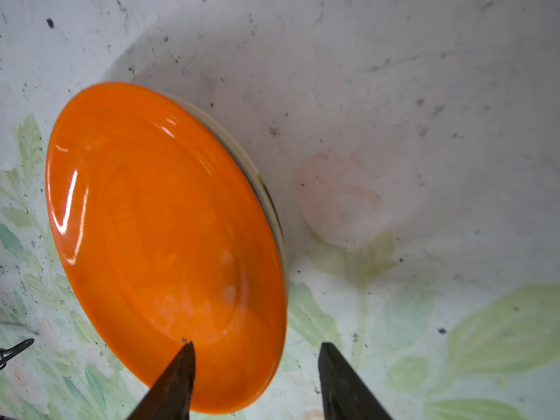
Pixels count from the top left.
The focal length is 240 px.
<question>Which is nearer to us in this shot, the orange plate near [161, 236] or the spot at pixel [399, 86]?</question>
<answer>The spot at pixel [399, 86]</answer>
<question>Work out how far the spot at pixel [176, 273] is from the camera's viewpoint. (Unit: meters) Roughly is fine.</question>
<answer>0.13 m</answer>
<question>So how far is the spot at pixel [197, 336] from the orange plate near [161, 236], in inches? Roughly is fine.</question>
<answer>2 in</answer>
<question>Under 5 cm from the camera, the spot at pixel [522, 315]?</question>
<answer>No</answer>
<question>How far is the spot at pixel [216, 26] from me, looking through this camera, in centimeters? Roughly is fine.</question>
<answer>10 cm</answer>
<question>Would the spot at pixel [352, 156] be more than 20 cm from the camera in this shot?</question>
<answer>No</answer>
